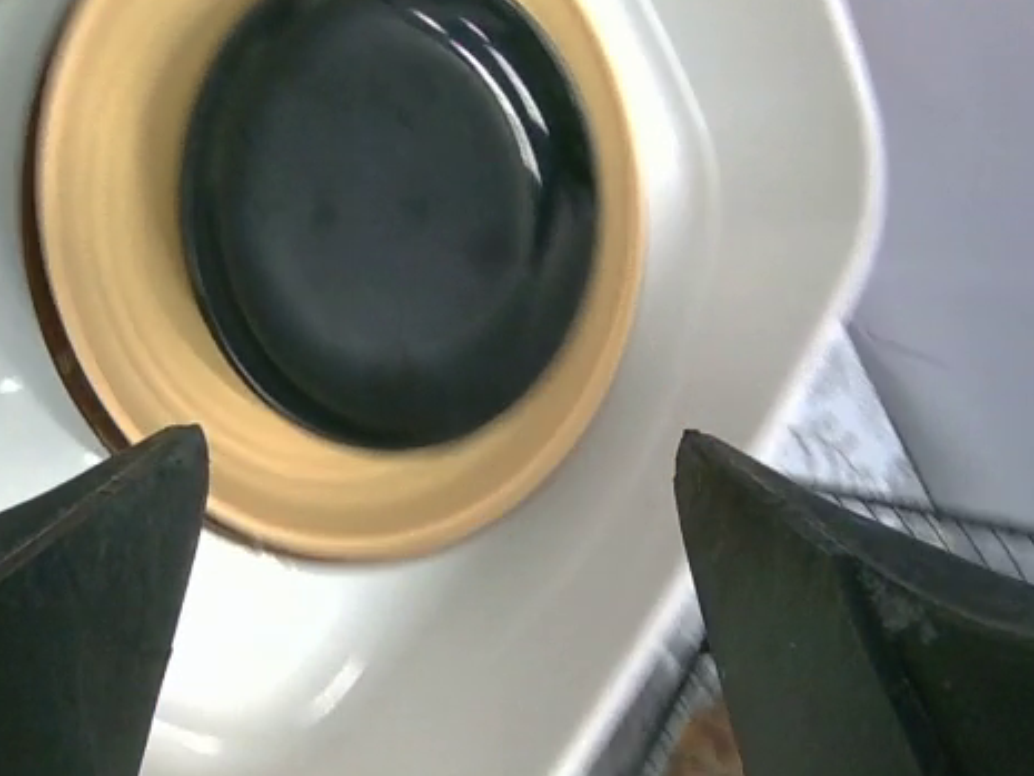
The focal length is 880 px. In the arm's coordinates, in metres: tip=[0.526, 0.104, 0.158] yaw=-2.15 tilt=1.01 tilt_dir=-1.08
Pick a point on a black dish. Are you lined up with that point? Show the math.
Black dish: pixel (390, 183)
Spot straight below the gripper: (206, 403)
Gap right in the picture ≈ 0.056 m
Gap up in the picture ≈ 0.063 m
Picture right, in the arm's axes = (cos(yaw), sin(yaw)) = (cos(-2.15), sin(-2.15)) = (-0.547, -0.837)
Picture up, in the arm's axes = (-sin(yaw), cos(yaw)) = (0.837, -0.547)
Move = gap right * picture right + gap up * picture up = 0.056 * (-0.547, -0.837) + 0.063 * (0.837, -0.547) = (0.022, -0.081) m
Goal = tip + move = (0.526, 0.104) + (0.022, -0.081) = (0.548, 0.023) m
Length of the move = sqrt(0.022^2 + (-0.081)^2) = 0.084 m
Lined up (within 0.02 m)? 0.084 >= 0.02, so no
